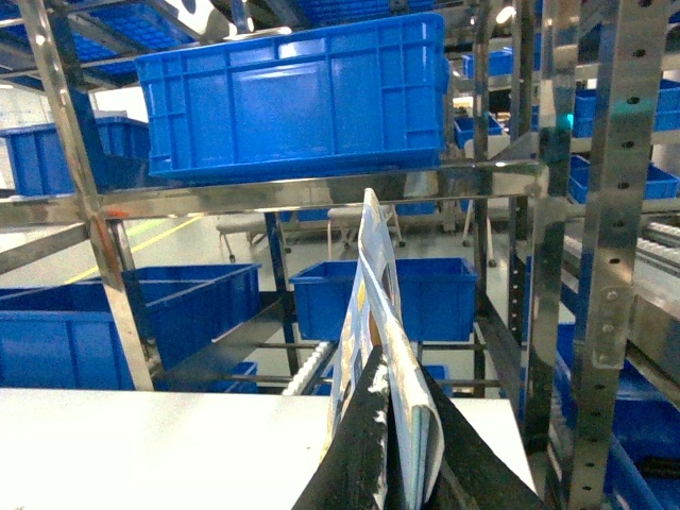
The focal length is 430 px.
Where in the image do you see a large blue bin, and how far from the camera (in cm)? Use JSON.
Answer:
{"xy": [298, 96], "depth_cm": 54.6}

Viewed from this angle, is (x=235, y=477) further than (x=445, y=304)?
No

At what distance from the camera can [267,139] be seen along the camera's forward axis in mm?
560

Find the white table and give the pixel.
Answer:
(158,458)

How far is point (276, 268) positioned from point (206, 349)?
51.3cm

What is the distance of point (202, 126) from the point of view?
573 mm

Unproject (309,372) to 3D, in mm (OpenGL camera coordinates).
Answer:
(-87, -232, -922)

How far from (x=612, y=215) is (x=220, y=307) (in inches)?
37.72

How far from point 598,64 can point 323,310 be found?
796mm

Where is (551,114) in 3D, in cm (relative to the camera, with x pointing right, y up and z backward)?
(23.3, 17.4, -49.2)

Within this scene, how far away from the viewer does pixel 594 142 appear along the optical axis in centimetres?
52.8

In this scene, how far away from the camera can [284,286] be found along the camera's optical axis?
4.684ft

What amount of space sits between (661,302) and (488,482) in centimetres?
58.1

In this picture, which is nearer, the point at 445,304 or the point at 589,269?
the point at 589,269

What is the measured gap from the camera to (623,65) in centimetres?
48.1

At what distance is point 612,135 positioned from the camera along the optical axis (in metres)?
0.51

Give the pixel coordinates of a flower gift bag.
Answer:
(375, 303)

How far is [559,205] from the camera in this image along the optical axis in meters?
0.53

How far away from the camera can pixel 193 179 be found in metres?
0.62

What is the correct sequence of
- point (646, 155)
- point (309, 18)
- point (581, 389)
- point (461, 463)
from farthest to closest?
point (309, 18) → point (581, 389) → point (646, 155) → point (461, 463)
